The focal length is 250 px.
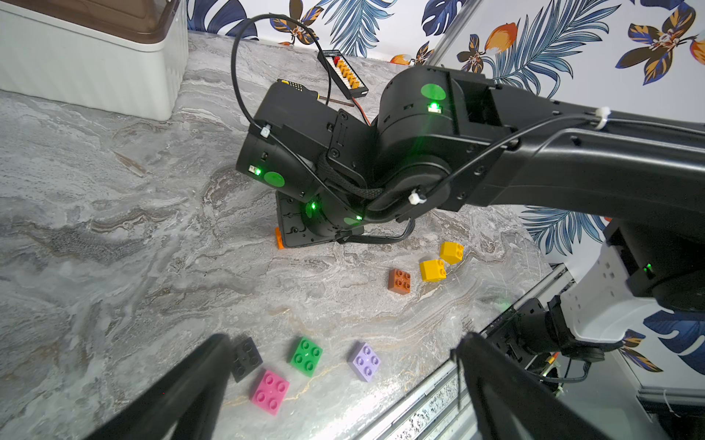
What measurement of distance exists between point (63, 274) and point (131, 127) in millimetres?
204

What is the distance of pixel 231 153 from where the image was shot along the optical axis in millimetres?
411

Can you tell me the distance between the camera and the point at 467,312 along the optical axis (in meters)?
0.465

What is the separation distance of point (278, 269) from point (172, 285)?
0.128 m

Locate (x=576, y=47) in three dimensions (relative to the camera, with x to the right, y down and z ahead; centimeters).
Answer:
(56.6, -37.1, 60.3)

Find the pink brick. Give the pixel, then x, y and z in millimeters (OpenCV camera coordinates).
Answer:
(270,391), at (-88, 196, 280)

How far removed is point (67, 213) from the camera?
289 mm

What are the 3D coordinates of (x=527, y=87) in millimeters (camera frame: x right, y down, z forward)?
(509, -321, 692)

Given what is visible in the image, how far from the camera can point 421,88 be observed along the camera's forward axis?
162 millimetres

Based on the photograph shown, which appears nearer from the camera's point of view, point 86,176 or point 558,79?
point 86,176

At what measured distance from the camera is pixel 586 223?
2.015 feet

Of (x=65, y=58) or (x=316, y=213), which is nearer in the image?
(x=316, y=213)

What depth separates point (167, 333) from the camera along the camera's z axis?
11.01 inches

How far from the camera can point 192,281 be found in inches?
12.24

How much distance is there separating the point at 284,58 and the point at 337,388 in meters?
0.620

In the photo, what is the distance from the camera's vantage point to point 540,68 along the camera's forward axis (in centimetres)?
66.3

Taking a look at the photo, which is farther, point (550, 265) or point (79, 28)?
point (550, 265)

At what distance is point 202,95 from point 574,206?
52.8cm
